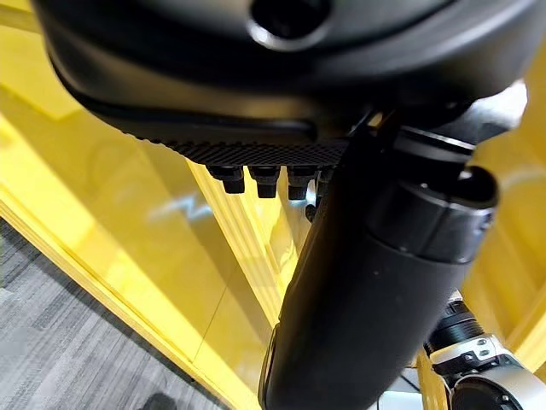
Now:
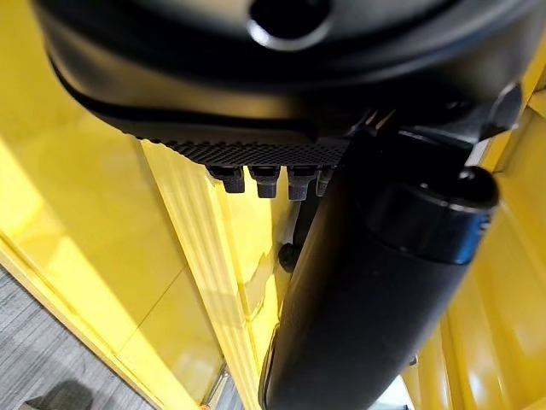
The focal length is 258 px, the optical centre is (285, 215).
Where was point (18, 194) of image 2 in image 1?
[113, 258]
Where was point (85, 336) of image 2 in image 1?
[169, 353]
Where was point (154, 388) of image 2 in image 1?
[224, 388]
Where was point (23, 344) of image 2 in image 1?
[121, 368]
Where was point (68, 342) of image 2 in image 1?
[151, 362]
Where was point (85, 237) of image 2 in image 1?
[158, 278]
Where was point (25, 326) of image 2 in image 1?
[120, 354]
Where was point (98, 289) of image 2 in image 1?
[172, 315]
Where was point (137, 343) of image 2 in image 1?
[206, 353]
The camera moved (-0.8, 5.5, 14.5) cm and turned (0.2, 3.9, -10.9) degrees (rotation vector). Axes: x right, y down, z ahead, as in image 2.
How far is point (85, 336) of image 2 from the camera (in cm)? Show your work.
Same point in image 1: (169, 353)
Lens distortion: small
Without the rotation = (169, 353) rotated by (-0.2, -3.9, 10.9) degrees = (122, 332)
Shift in x = 122 − 85 = 37 px
Pixels from centre = 122 − 285 = -163 px
Depth = (focal length × move right − pixels from centre × move ahead) / shift = (258 × (-0.8) − (-163) × 14.5) / 37 = (-206.4 − (-2363.5)) / 37 = 2157.1 / 37 = 58.3 cm
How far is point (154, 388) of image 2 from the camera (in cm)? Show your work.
Same point in image 1: (224, 388)
Lens distortion: small
Without the rotation = (224, 388) rotated by (-0.2, -3.9, 10.9) degrees = (172, 377)
Shift in x = 172 − 154 = 18 px
Pixels from centre = 172 − 285 = -113 px
Depth = (focal length × move right − pixels from centre × move ahead) / shift = (258 × (-0.8) − (-113) × 14.5) / 18 = (-206.4 − (-1638.5)) / 18 = 1432.1 / 18 = 79.6 cm
